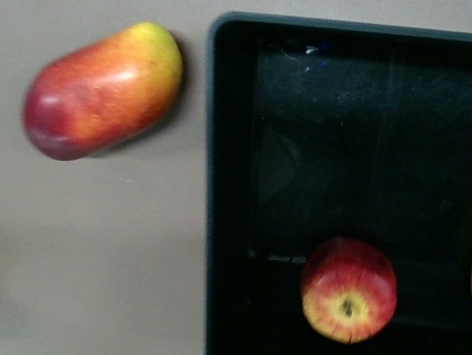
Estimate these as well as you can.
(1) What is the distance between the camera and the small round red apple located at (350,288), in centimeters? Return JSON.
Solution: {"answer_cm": 31.3}
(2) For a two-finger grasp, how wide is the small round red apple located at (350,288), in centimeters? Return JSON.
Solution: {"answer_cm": 6.6}
